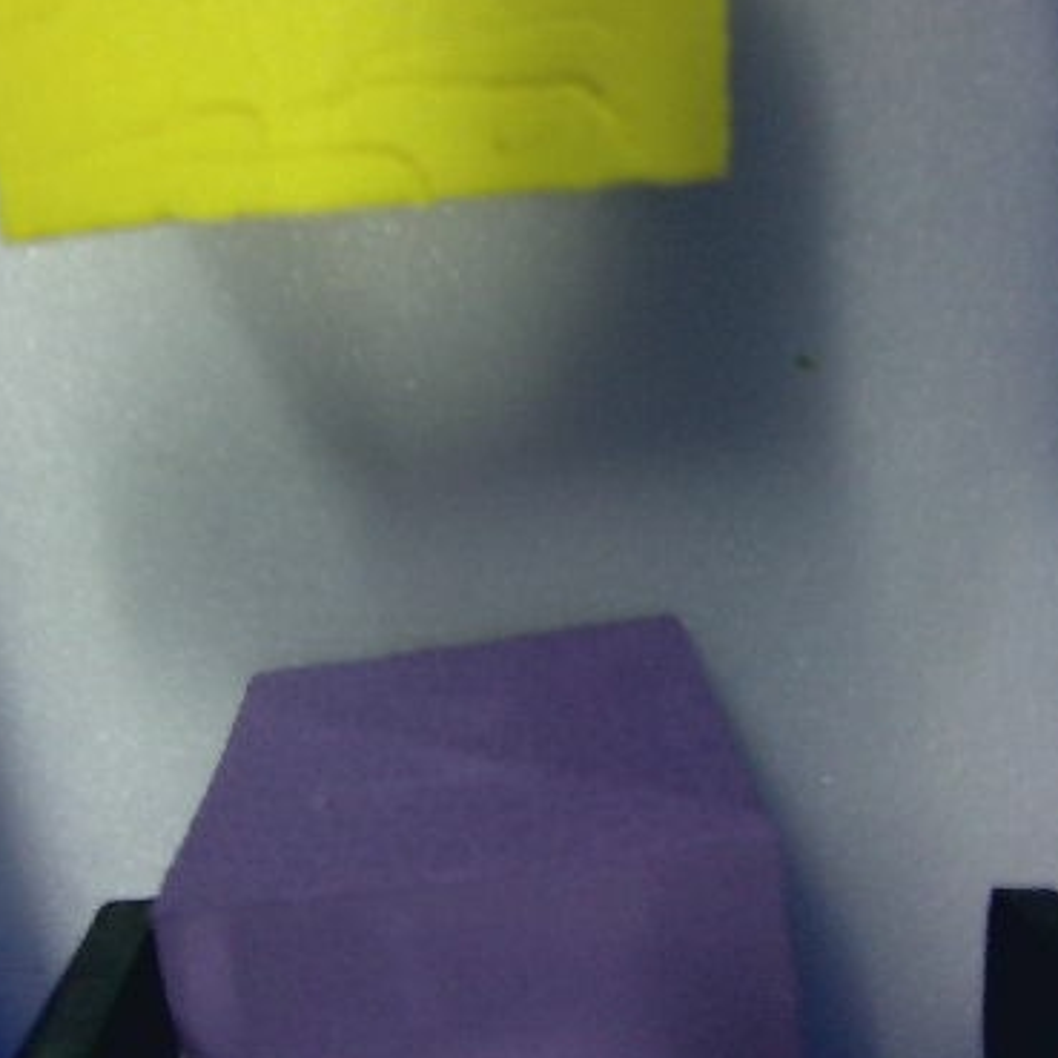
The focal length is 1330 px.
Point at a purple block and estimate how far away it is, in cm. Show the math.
Position in the image: (488, 907)
Endpoints: (161, 940), (783, 871)
Apparent size = √((783 − 161)² + (940 − 871)²) = 626 px
Real size ≈ 5.8 cm
Distance = focal length × real size ÷ apparent size = 1330 × 5.8 ÷ 626 = 12.3 cm
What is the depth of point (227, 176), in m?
0.107
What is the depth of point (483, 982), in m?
0.125
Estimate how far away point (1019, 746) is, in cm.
18.3
